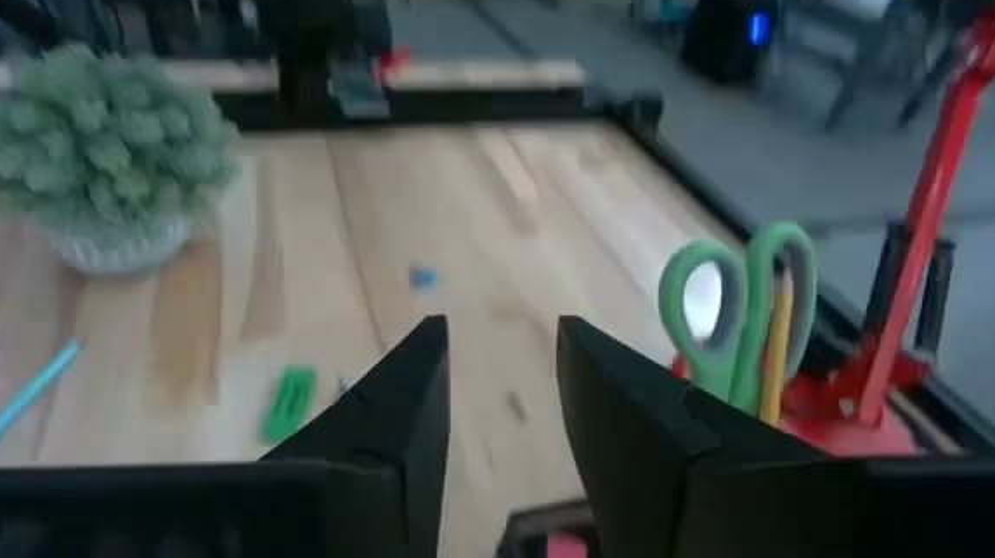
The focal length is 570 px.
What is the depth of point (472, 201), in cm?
52.4
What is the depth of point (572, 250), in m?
0.485
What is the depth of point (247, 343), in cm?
36.4
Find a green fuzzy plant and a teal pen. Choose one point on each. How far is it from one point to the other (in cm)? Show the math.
Green fuzzy plant: at (101, 151), depth ≈ 32.2 cm
Teal pen: at (35, 387), depth ≈ 31.7 cm
Gap in the image plane ≈ 13.8 cm
Depth gap = 32.2 - 31.7 = 0.5 cm
Distance = sqrt(gap in the image plane^2 + depth gap^2) = sqrt(13.8^2 + 0.5^2) = 13.8 cm
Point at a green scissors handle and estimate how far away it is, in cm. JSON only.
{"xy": [725, 359], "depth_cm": 22.7}
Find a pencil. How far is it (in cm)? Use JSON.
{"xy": [782, 304], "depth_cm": 23.7}
